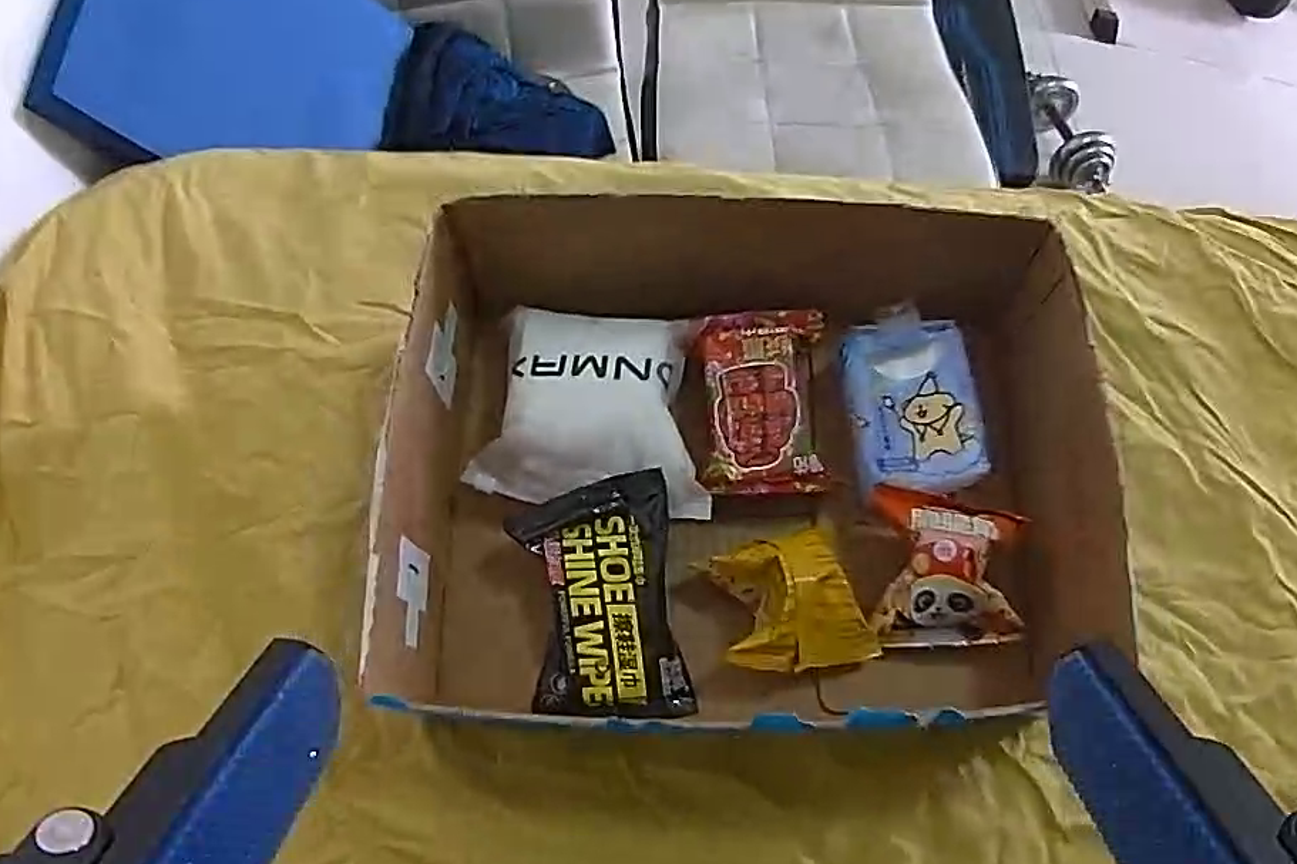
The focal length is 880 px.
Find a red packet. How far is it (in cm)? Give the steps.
Pixel: (759, 403)
Opposite edges: (756, 312), (761, 496)
Span in the image = √((761 − 756)² + (496 − 312)²) = 184 px
Real span ≈ 10.0 cm
Distance = focal length × real span / span in the image = 880 × 10.0 / 184 = 47.8 cm
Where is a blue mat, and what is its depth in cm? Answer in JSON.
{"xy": [201, 9], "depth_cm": 60.4}
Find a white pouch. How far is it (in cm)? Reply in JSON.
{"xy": [585, 407], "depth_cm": 41.7}
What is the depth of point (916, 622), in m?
0.404
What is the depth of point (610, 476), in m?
0.416
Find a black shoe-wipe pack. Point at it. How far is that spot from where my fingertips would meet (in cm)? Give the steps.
Where the fingertips would meet: pixel (683, 618), depth ≈ 13.1 cm
Black shoe-wipe pack: pixel (610, 614), depth ≈ 40.4 cm
Forward = object depth − fingertip depth = 40.4 − 13.1 = 27.3 cm
Right of the fingertips ≈ -3.5 cm
Down from the fingertips ≈ 7.1 cm
Straight-line distance = √(forward² + right² + down²) = √(27.3² + (-3.5)² + 7.1²) = 28.4 cm
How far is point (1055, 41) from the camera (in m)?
1.717
